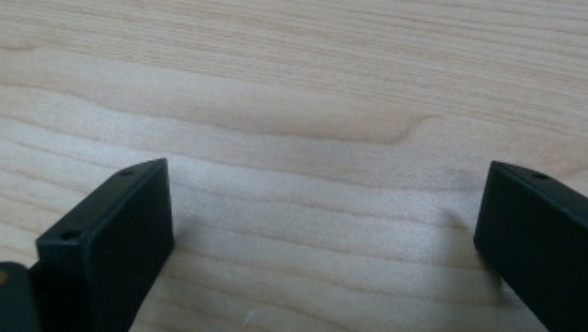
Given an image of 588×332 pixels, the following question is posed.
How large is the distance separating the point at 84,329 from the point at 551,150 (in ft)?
0.406

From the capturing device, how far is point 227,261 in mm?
99

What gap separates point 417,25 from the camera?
0.445 feet

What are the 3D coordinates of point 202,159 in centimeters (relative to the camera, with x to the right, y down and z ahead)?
(-2.7, -0.2, 11.2)

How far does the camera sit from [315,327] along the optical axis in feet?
0.303

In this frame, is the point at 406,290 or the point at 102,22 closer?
the point at 406,290

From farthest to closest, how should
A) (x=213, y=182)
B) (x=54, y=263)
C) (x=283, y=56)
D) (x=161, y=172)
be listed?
(x=283, y=56) > (x=213, y=182) > (x=161, y=172) > (x=54, y=263)

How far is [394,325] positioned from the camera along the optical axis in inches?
3.65

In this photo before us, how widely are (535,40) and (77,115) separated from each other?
0.152 m

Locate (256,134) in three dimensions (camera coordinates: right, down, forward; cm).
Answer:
(-1.1, -0.9, 11.6)

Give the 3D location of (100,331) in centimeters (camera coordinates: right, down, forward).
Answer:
(-3.1, 2.7, 6.2)

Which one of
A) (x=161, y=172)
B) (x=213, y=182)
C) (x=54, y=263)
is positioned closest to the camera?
(x=54, y=263)

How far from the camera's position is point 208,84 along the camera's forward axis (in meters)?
0.124

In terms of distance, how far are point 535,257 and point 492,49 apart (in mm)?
83

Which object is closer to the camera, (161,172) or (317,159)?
(161,172)

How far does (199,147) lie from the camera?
0.375 ft

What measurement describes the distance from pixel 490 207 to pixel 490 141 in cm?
3.7

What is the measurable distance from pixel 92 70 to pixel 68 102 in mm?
14

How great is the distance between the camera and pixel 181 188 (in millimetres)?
109

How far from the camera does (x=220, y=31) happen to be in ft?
0.442

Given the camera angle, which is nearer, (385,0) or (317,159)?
(317,159)

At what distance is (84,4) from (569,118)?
0.553 feet

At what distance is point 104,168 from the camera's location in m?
0.111
